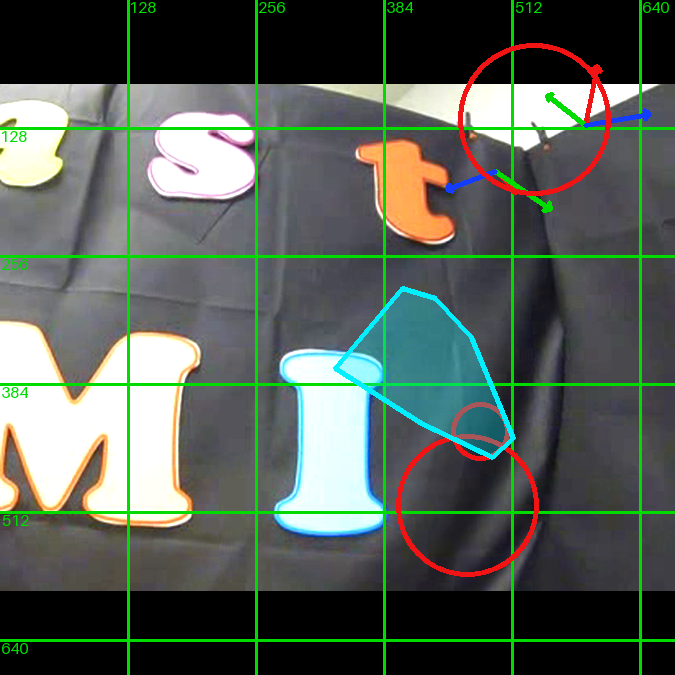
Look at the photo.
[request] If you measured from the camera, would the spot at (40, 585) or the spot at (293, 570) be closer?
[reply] the spot at (40, 585)
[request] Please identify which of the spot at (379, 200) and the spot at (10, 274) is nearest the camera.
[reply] the spot at (10, 274)
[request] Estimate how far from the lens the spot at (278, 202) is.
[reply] 887 mm
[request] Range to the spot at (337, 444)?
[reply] 764 mm
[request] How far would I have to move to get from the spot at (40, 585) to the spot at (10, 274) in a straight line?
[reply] 522 mm
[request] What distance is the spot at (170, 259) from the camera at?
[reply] 776 mm
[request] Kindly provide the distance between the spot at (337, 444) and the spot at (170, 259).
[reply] 407 mm
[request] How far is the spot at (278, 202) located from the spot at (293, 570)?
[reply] 672 mm
